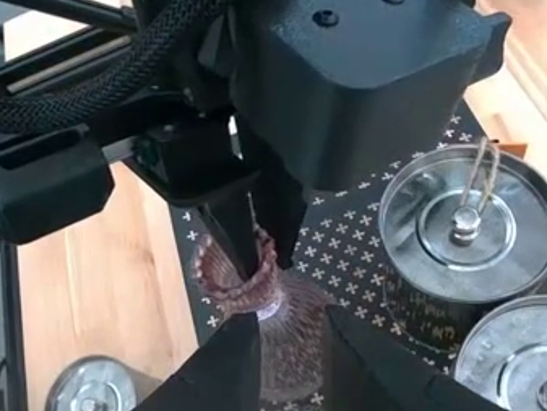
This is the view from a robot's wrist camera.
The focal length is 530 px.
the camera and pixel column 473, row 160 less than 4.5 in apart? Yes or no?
No.
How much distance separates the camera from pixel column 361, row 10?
About 4.9 in.
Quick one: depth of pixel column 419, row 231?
About 9.5 in.
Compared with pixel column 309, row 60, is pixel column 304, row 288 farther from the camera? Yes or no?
Yes.
